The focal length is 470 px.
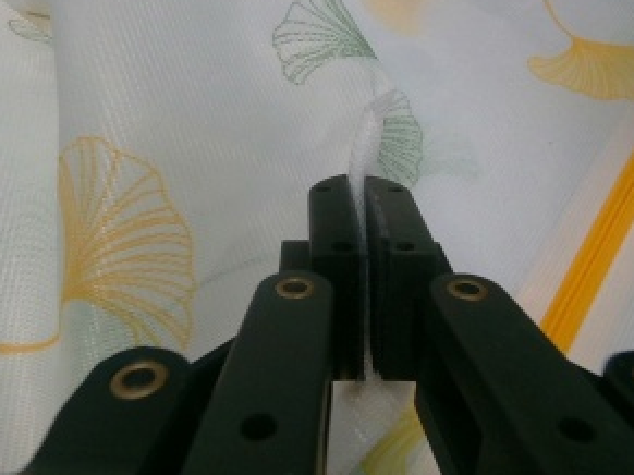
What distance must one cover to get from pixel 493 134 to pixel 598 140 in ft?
0.13

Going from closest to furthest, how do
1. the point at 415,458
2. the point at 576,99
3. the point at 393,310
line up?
1. the point at 393,310
2. the point at 415,458
3. the point at 576,99

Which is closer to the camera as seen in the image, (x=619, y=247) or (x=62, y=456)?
(x=62, y=456)

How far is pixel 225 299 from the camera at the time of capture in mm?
134

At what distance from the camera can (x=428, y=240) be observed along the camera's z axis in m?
0.09

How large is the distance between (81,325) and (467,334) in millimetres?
101

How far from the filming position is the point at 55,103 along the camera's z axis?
17.9cm

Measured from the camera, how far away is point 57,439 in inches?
2.08

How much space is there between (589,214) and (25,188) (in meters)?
0.19

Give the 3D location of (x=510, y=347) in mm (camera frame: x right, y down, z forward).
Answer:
(26, 15, 64)

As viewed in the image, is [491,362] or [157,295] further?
[157,295]

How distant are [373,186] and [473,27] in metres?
0.12

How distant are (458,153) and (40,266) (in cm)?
14.4

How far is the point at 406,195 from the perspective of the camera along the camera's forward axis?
0.355ft

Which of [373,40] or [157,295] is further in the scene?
[373,40]

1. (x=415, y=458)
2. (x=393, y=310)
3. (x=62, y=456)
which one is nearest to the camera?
(x=62, y=456)

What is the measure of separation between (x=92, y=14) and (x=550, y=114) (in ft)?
0.53

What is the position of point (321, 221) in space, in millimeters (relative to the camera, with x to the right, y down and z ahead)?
(1, -3, 97)

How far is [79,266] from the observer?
0.439 ft

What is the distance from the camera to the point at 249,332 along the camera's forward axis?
68 mm

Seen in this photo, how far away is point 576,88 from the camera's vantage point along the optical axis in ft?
0.59

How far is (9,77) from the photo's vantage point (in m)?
0.18

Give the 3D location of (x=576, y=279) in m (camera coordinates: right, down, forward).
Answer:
(0.082, 0.013, 0.147)
